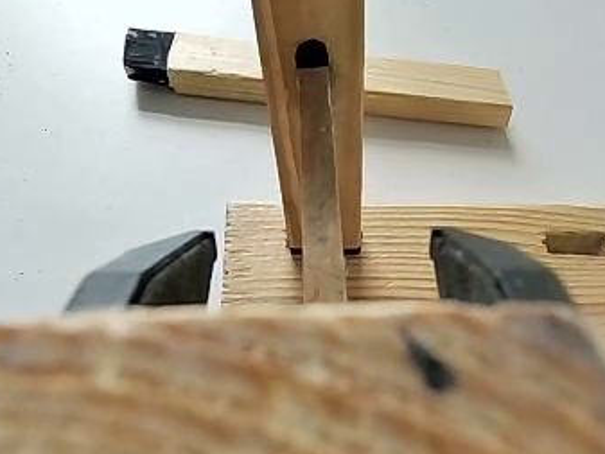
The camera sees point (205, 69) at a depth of 33 centimetres.
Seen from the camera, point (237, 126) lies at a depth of 33 centimetres.
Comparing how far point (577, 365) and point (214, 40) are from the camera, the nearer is point (577, 365).
